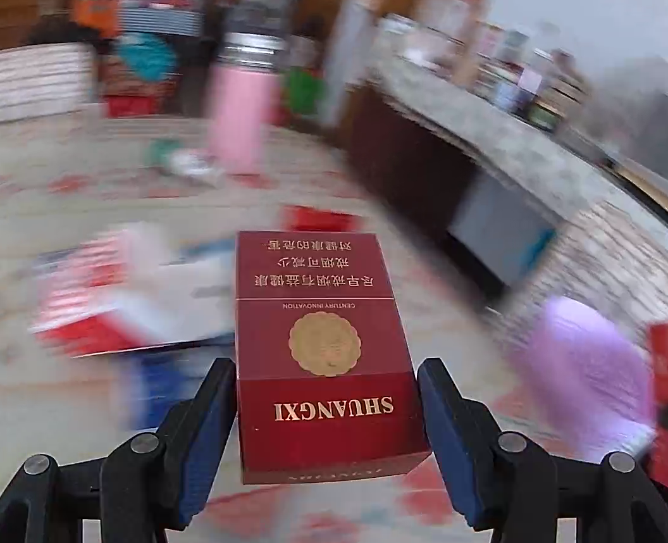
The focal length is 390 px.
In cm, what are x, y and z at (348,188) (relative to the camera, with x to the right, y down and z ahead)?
(2.1, -12.1, 56.5)

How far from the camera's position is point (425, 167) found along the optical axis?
1.615 m

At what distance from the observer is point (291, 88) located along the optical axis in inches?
109.09

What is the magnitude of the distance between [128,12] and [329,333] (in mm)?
2944

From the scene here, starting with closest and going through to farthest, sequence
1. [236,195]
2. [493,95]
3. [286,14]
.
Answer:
[236,195] → [493,95] → [286,14]

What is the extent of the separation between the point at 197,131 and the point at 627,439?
74.6cm

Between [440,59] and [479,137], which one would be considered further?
[440,59]

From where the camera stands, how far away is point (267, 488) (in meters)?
0.207

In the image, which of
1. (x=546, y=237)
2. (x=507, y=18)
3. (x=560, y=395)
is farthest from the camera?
(x=507, y=18)

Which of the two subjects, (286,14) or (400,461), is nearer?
(400,461)

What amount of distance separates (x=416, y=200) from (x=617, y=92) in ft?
3.460

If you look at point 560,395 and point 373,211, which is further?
point 373,211

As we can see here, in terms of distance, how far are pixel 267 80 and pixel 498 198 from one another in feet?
5.177

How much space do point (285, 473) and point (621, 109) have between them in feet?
3.833

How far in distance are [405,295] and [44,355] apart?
336 millimetres

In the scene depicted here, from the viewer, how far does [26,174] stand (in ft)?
1.225

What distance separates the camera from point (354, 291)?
0.130 meters

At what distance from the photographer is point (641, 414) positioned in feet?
1.173

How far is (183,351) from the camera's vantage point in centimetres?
23.7

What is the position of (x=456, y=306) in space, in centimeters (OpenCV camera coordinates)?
(13.4, 3.9, 41.0)

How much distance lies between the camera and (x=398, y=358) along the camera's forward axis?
116 millimetres

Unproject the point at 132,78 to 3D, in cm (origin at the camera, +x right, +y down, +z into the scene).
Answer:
(-129.5, -123.6, 203.8)

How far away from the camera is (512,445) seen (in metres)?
0.071
